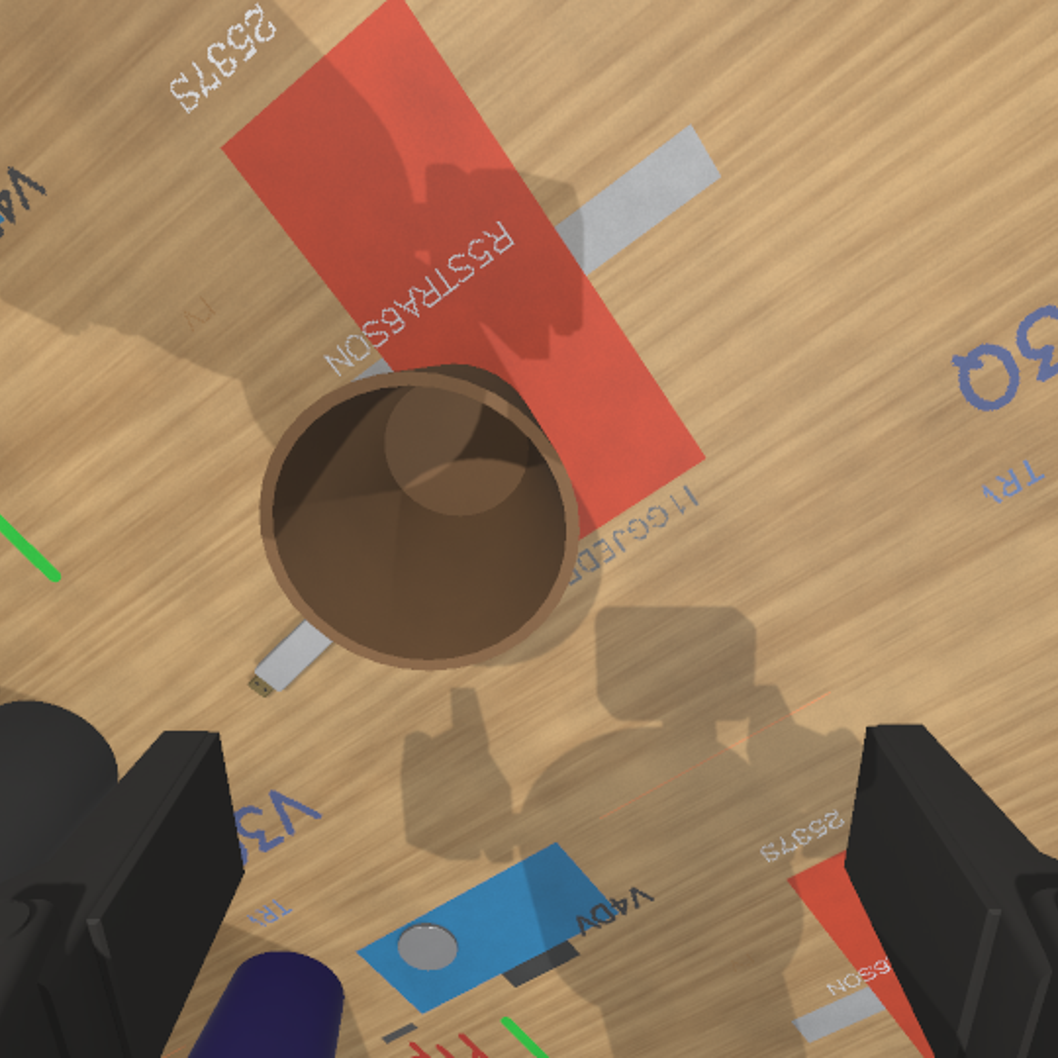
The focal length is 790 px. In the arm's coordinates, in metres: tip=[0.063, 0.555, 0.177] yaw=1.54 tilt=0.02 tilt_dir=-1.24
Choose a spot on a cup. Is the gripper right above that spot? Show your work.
Cup: pixel (420, 518)
Going straight down, the gripper lands at: (549, 531)
Error right in the image ≈ -0.041 m
Error up in the image ≈ -0.012 m
Image right, in the arm's axes = (cos(yaw), sin(yaw)) = (cos(1.54), sin(1.54)) = (0.031, 1.000)
Image up, in the arm's axes = (-sin(yaw), cos(yaw)) = (-1.000, 0.031)
Move = error right * image right + error up * image up = -0.041 * (0.031, 1.000) + (-0.012) * (-1.000, 0.031) = (0.011, -0.041) m
Goal = tip + move = (0.063, 0.555) + (0.011, -0.041) = (0.074, 0.514) m
Distance to move = sqrt(0.011^2 + (-0.041)^2) = 0.042 m
Lined up (within 0.02 m)? 0.042 >= 0.02, so no
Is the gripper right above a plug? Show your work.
Plug: pixel (288, 659)
Going straight down, the gripper lands at: (549, 531)
Error right in the image ≈ -0.091 m
Error up in the image ≈ -0.067 m
Image right, in the arm's axes = (cos(yaw), sin(yaw)) = (cos(1.54), sin(1.54)) = (0.031, 1.000)
Image up, in the arm's axes = (-sin(yaw), cos(yaw)) = (-1.000, 0.031)
Move = error right * image right + error up * image up = -0.091 * (0.031, 1.000) + (-0.067) * (-1.000, 0.031) = (0.064, -0.093) m
Goal = tip + move = (0.063, 0.555) + (0.064, -0.093) = (0.127, 0.462) m
Distance to move = sqrt(0.064^2 + (-0.093)^2) = 0.113 m
Lined up (within 0.02 m)? 0.113 >= 0.02, so no
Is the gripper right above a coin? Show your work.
Coin: pixel (428, 947)
Going straight down, the gripper lands at: (549, 531)
Error right in the image ≈ -0.052 m
Error up in the image ≈ -0.206 m
Image right, in the arm's axes = (cos(yaw), sin(yaw)) = (cos(1.54), sin(1.54)) = (0.031, 1.000)
Image up, in the arm's axes = (-sin(yaw), cos(yaw)) = (-1.000, 0.031)
Move = error right * image right + error up * image up = -0.052 * (0.031, 1.000) + (-0.206) * (-1.000, 0.031) = (0.204, -0.058) m
Goal = tip + move = (0.063, 0.555) + (0.204, -0.058) = (0.267, 0.497) m
Distance to move = sqrt(0.204^2 + (-0.058)^2) = 0.212 m
Lined up (within 0.02 m)? 0.212 >= 0.02, so no
